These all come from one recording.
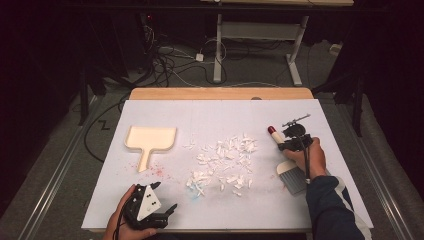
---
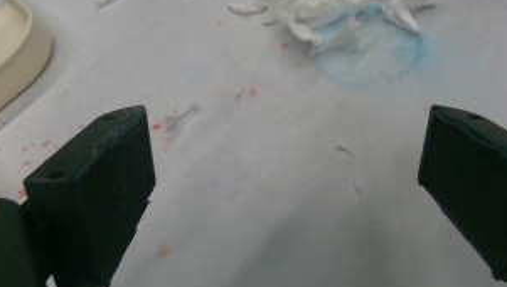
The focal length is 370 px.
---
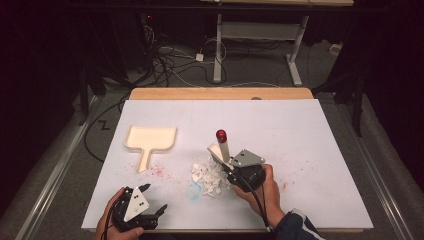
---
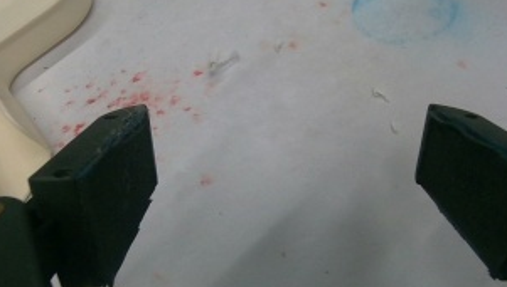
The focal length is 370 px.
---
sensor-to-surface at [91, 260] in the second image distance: 74 mm
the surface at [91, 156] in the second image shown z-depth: 77 mm
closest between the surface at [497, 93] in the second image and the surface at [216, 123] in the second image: the surface at [497, 93] in the second image
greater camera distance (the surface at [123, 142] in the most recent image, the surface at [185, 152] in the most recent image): the surface at [185, 152] in the most recent image
